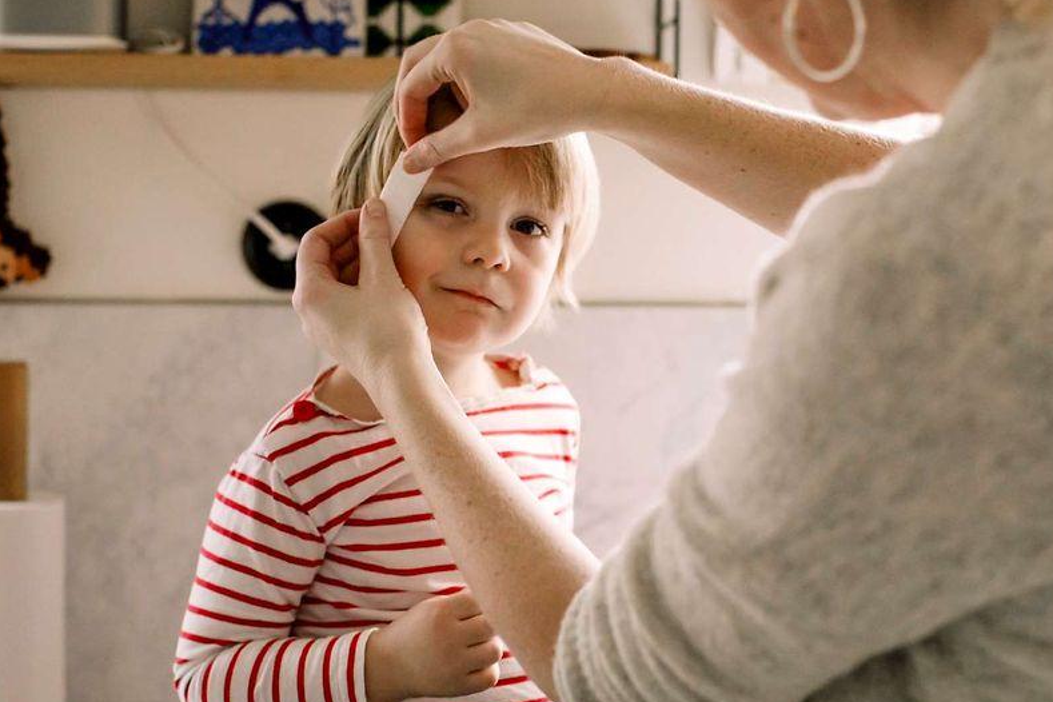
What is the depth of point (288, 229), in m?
1.53
